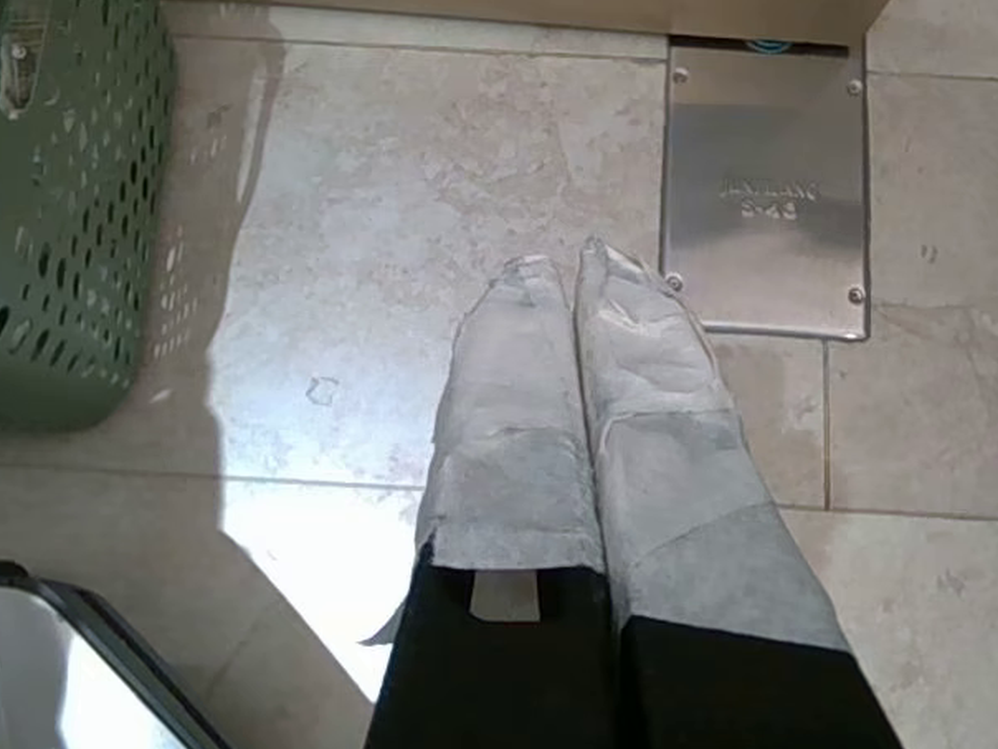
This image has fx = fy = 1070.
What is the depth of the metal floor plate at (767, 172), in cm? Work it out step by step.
Real size: about 22.4 cm
Edge pixels: (763, 332), (771, 48)
Apparent size = sqrt((771 - 763)^2 + (332 - 48)^2) = 284 px
Distance from the camera = focal length * real size / apparent size = 1070 * 22.4 / 284 = 84.4 cm
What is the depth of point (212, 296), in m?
0.791
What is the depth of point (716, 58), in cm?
82.2
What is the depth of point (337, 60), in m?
0.827
